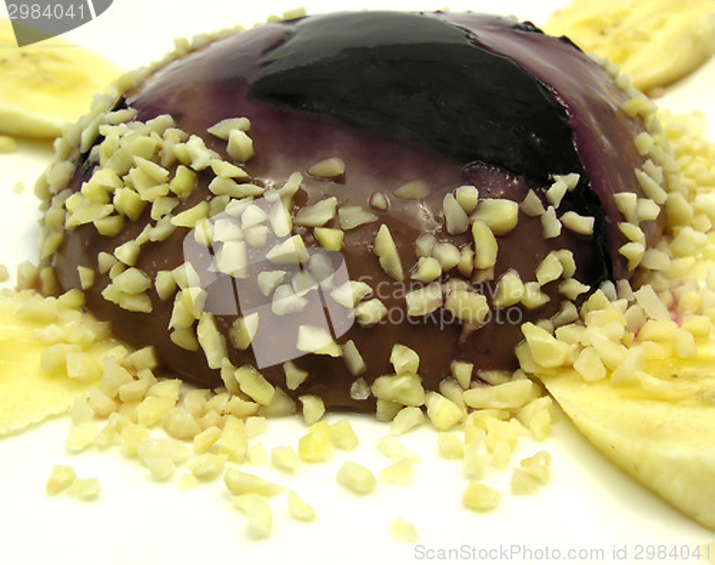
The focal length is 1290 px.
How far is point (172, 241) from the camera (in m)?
0.200
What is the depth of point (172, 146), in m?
0.203
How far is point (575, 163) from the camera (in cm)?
20.4
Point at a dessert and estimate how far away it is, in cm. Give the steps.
Position in the image: (356, 193)
Edge pixels: (43, 236), (669, 163)
Span in pixels = √((669 - 43)² + (236 - 163)²) = 630 px
Actual span ≈ 9.8 cm
Depth = focal length × actual span / span in pixels = 1290 × 9.8 / 630 = 20.1 cm
